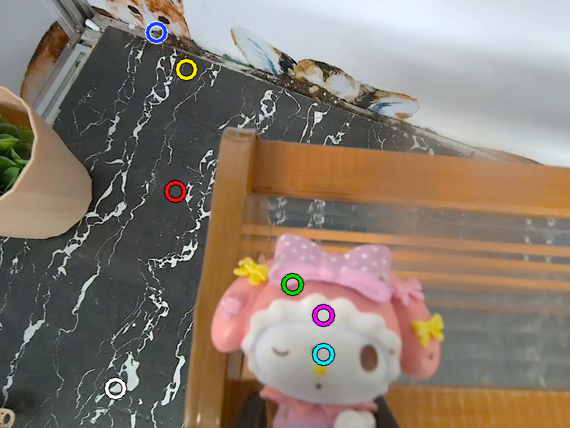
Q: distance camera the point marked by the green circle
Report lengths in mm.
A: 73 mm
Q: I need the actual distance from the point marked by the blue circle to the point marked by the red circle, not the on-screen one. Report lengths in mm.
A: 251 mm
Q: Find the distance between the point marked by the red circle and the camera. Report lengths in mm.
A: 435 mm
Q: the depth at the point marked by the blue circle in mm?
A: 517 mm
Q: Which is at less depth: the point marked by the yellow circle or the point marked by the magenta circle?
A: The point marked by the magenta circle
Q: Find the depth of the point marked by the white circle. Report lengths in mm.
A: 368 mm
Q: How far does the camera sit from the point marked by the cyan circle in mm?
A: 63 mm
